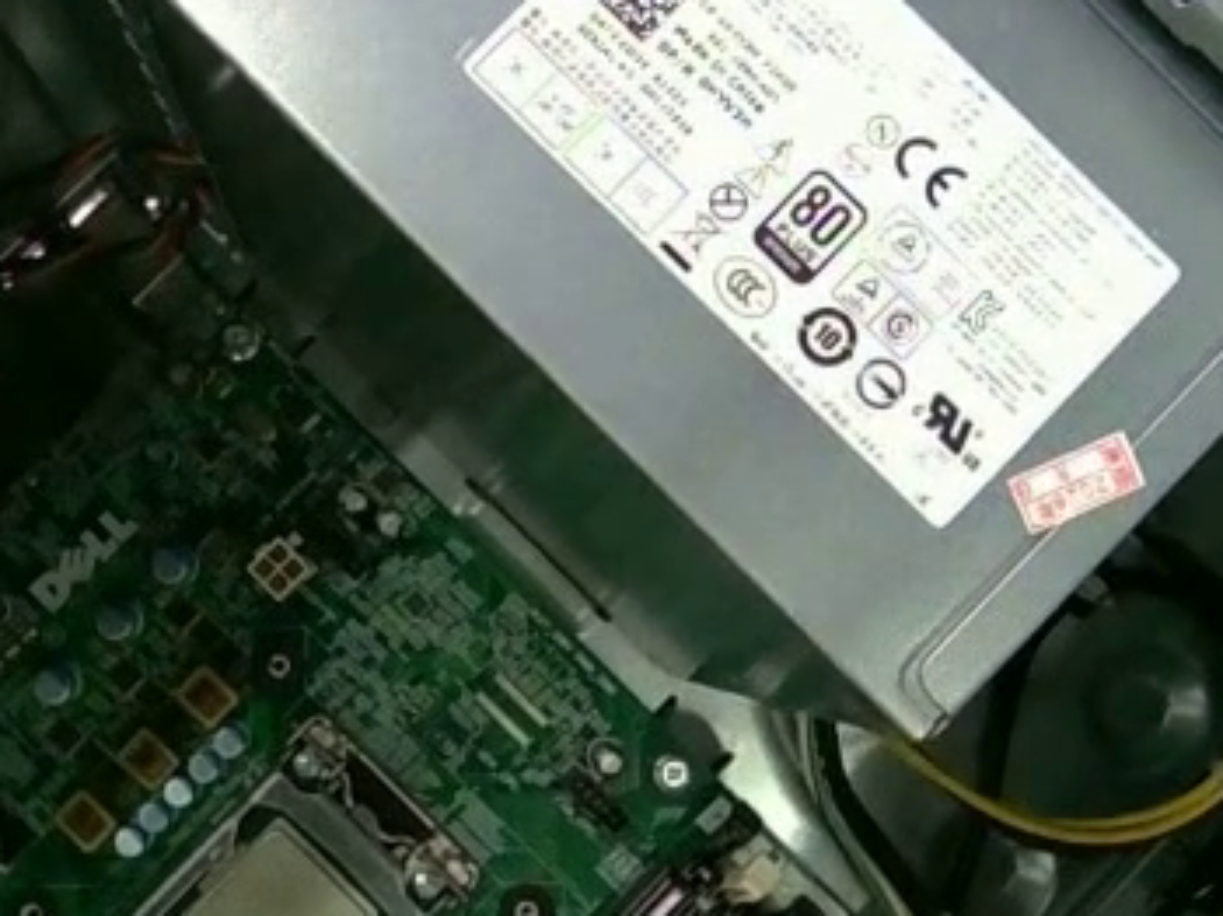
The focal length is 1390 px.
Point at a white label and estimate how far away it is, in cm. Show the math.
Position in the image: (836, 225)
Opposite edges: (703, 299), (949, 45)
Apparent size = √((949 − 703)² + (299 − 45)²) = 354 px
True size ≈ 4.2 cm
Distance = focal length × true size / apparent size = 1390 × 4.2 / 354 = 16.5 cm
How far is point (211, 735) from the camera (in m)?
0.30
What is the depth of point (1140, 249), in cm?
16.1
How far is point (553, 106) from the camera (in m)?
0.16
